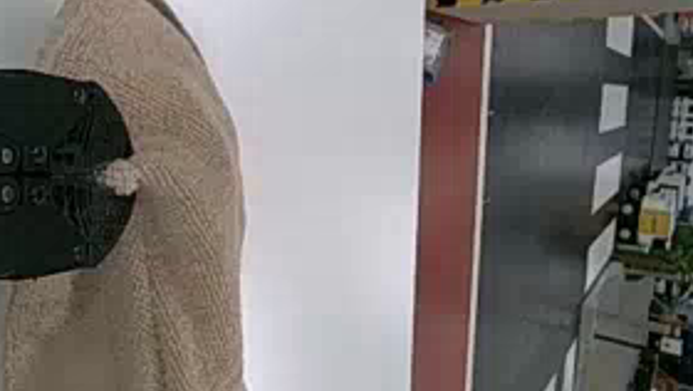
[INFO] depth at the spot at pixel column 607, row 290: 736 centimeters.
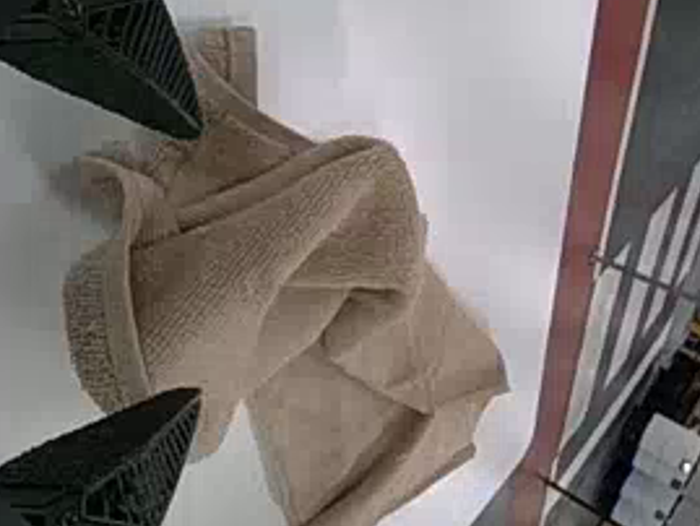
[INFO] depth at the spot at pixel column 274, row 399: 39 centimeters.
